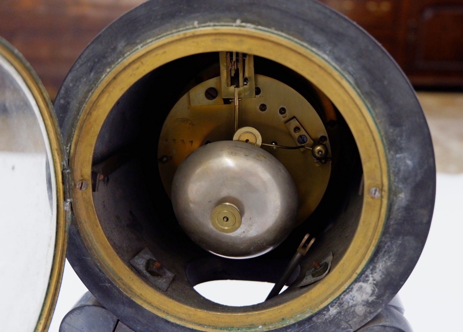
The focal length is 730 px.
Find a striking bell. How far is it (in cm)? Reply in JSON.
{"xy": [234, 199], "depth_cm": 33.7}
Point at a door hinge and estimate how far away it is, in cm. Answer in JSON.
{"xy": [67, 192], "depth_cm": 31.3}
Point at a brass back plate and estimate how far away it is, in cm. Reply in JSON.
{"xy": [266, 122], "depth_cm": 37.8}
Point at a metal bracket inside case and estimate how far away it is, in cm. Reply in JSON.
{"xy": [152, 269], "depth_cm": 34.8}
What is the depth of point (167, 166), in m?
0.396
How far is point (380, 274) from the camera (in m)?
0.316
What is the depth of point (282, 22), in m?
0.301
